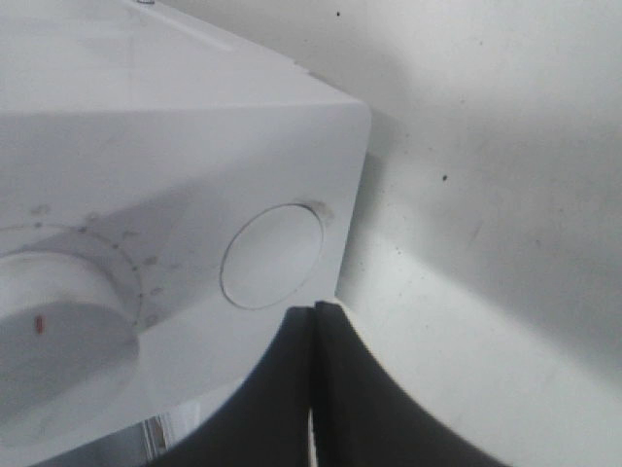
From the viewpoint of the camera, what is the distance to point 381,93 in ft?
0.519

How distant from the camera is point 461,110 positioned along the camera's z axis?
13.5cm

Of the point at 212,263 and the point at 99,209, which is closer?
the point at 99,209

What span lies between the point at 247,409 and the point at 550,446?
0.100 m

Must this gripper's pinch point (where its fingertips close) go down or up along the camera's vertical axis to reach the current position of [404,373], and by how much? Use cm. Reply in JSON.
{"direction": "down", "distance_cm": 2.4}

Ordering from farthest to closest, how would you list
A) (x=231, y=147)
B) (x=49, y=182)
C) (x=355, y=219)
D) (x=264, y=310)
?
(x=355, y=219) → (x=264, y=310) → (x=231, y=147) → (x=49, y=182)

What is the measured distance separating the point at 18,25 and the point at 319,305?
0.119 m

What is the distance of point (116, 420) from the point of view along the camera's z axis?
13.4 centimetres

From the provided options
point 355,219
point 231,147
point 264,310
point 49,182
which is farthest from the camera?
point 355,219

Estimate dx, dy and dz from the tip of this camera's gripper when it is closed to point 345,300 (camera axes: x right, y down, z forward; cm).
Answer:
(1.3, 0.2, 7.1)

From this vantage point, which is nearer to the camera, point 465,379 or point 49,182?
point 49,182

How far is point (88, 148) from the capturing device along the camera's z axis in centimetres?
9.4

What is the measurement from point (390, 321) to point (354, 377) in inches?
3.67

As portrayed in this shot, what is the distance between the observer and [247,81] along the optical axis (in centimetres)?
13.0

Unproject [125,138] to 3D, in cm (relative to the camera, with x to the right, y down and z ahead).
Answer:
(-3.7, -1.5, 9.8)

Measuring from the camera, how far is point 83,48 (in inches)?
5.19

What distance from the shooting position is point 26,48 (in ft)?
0.398

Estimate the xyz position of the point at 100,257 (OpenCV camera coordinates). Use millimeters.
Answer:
(-45, 9, 105)

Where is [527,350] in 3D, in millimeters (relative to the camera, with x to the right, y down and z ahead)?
(59, 37, 132)

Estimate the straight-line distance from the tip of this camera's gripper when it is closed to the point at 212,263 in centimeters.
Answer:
3.2

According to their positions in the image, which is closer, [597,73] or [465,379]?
[597,73]

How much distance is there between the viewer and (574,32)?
4.27 inches

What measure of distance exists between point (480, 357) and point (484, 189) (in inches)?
1.99

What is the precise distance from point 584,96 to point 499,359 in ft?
0.245

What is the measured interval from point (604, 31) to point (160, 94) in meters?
0.096

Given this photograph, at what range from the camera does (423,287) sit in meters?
0.158

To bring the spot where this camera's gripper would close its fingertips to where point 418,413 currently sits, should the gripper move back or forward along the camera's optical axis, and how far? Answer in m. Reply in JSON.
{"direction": "back", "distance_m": 0.048}
